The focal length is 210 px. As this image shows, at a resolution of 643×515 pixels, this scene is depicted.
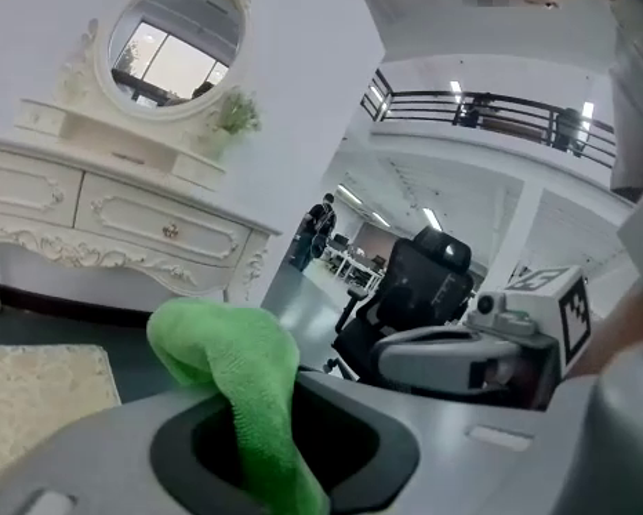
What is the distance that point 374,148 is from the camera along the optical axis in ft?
11.442

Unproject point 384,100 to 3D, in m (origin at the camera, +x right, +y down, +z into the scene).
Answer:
(1.317, -3.004, 3.557)

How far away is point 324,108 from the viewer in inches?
38.75

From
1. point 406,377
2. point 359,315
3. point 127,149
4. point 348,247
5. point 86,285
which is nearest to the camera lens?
point 406,377

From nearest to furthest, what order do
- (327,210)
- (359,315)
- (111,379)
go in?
1. (111,379)
2. (359,315)
3. (327,210)

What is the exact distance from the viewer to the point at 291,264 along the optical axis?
4.150m

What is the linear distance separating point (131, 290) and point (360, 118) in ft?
12.799

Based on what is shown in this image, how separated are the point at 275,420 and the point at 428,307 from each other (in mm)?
1344

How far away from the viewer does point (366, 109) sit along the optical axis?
10.855ft

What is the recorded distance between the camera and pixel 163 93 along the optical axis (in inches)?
20.30

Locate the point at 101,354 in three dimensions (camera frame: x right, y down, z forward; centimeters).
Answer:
(-42.6, 19.2, 24.4)

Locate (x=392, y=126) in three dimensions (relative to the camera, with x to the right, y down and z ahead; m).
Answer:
(1.246, -2.164, 3.209)

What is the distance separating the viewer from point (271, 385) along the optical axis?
7.3cm

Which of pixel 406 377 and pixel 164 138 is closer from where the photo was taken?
pixel 406 377

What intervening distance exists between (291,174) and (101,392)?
3.527ft

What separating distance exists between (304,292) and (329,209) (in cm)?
204.2

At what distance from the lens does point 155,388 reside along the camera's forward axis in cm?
56.7

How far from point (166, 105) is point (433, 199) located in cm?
527.7

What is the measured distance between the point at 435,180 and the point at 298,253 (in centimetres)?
302.4

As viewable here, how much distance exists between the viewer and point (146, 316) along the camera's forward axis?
0.770 meters

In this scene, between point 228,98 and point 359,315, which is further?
point 359,315

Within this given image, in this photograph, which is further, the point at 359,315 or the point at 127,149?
the point at 359,315

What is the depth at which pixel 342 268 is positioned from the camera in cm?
644.3
